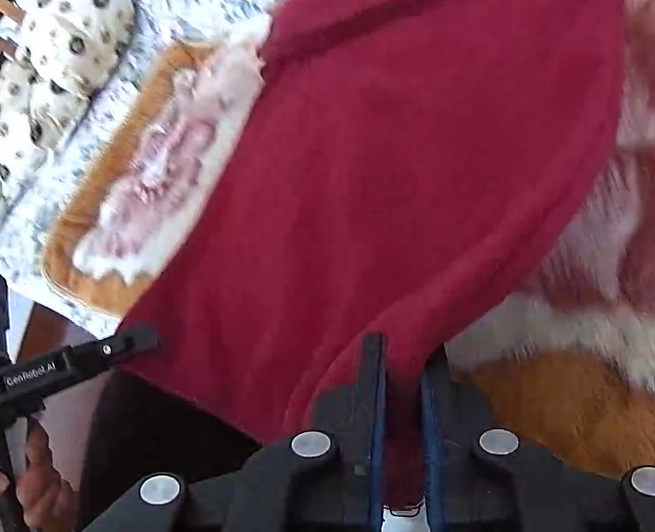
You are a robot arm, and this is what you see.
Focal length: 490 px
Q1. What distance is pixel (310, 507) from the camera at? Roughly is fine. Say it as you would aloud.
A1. seven centimetres

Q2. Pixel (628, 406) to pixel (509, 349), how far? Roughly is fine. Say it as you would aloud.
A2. six centimetres

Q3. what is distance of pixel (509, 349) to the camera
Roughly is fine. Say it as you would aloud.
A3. nineteen centimetres

